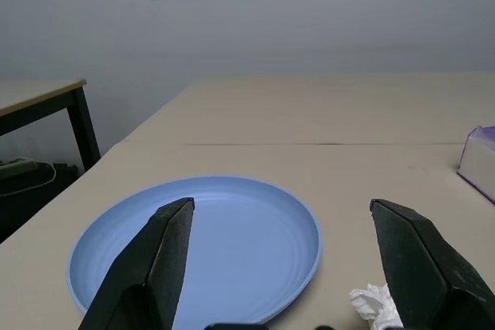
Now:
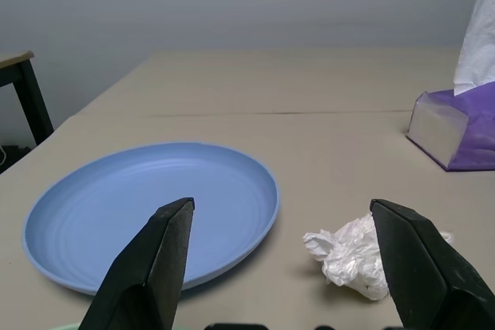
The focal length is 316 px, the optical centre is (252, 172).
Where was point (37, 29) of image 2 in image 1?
[91, 58]
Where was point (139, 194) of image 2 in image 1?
hidden
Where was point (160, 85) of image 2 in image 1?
[200, 113]
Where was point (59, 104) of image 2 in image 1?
[105, 126]
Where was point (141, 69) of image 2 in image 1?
[183, 96]
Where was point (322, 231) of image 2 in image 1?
[369, 286]
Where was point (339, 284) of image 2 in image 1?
out of view
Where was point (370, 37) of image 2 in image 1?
[411, 61]
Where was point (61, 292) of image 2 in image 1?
out of view
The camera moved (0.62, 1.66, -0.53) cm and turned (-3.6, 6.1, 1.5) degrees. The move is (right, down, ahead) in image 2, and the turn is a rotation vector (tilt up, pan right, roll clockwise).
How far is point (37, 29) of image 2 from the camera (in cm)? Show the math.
Same point in image 1: (91, 58)
Lens distortion: small
Corrected for the turn = (91, 58) rotated by (3.6, -6.1, -1.5) degrees = (37, 32)
Parallax in y = 32 - 29 = 3 px, too small to triangulate
Depth ≈ 127.1 cm
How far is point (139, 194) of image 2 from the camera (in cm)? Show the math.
Same point in image 1: hidden, so can't triangulate
Depth ≈ 28.9 cm
